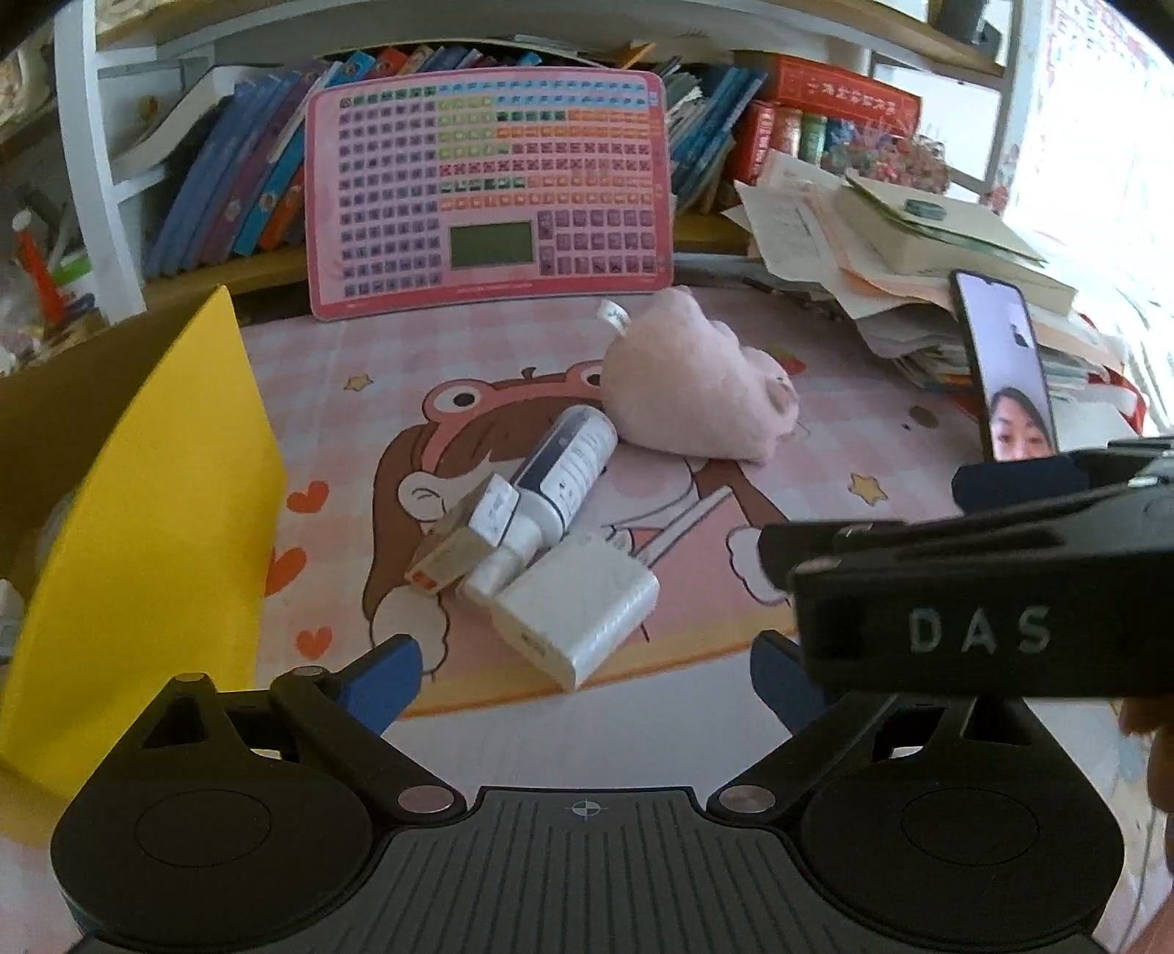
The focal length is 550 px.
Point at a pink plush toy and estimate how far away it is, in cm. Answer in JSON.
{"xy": [682, 389], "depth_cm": 26.3}
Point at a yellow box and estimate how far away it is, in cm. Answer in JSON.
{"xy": [148, 419], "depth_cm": 13.4}
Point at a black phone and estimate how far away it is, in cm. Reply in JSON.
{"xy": [1017, 419], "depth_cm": 29.1}
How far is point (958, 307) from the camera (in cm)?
31.1
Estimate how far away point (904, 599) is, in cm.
6.2
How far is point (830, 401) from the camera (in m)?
0.359
